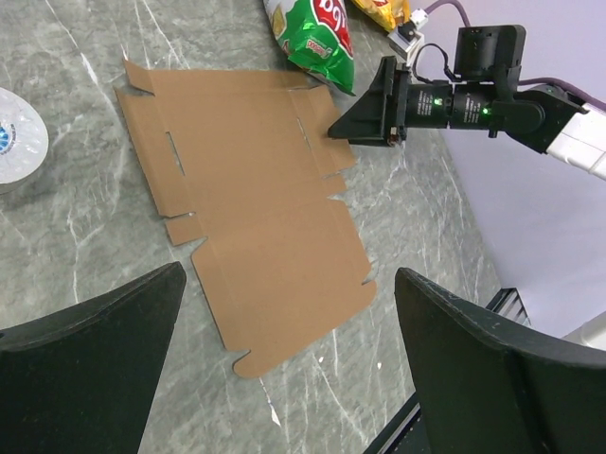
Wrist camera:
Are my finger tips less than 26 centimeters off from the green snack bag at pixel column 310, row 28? No
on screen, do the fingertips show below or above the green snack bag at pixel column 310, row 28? Below
